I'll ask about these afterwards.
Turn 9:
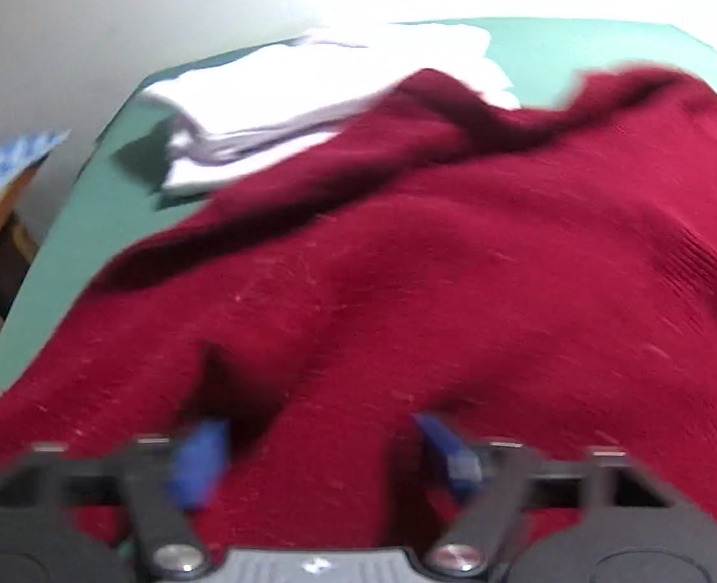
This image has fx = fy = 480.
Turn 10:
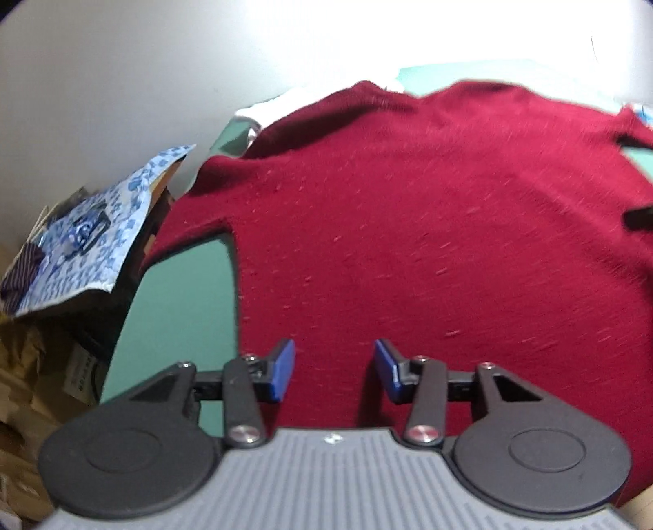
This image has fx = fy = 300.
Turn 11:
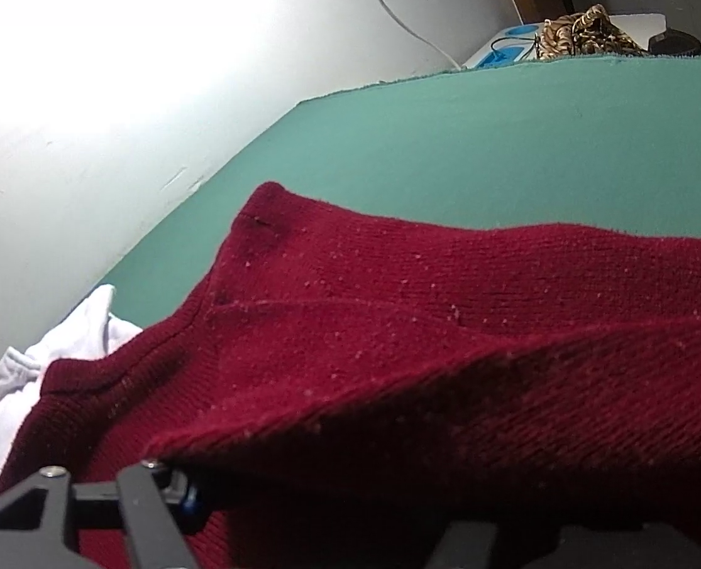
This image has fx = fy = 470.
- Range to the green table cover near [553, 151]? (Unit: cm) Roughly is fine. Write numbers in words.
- twenty-seven centimetres
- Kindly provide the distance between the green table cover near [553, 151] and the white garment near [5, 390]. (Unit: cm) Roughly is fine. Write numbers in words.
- forty-three centimetres
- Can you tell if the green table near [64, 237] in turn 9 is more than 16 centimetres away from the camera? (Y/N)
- Y
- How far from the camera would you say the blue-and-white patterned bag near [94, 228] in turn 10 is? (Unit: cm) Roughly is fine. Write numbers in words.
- forty-eight centimetres
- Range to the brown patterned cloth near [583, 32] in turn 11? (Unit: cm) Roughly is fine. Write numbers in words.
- fifty-eight centimetres
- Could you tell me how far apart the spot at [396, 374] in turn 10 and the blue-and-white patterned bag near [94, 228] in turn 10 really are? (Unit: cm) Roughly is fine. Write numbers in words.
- sixty-five centimetres
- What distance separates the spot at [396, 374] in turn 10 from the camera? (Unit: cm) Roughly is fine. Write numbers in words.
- ten centimetres
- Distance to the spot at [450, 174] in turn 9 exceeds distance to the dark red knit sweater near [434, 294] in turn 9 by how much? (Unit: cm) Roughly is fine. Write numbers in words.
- six centimetres
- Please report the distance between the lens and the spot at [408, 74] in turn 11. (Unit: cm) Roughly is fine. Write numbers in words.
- eighty-six centimetres
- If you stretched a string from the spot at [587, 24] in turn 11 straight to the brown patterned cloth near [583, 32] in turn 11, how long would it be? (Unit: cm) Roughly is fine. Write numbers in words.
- two centimetres
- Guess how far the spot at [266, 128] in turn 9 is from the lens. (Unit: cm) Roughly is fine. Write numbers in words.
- twenty-nine centimetres
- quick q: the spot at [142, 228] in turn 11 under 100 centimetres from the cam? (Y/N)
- Y
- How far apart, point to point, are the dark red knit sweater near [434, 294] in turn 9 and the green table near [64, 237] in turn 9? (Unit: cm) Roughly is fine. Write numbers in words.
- twenty-six centimetres
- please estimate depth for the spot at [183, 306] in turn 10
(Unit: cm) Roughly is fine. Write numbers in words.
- twenty-four centimetres
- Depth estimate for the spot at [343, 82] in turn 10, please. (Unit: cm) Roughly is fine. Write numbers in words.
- forty-two centimetres
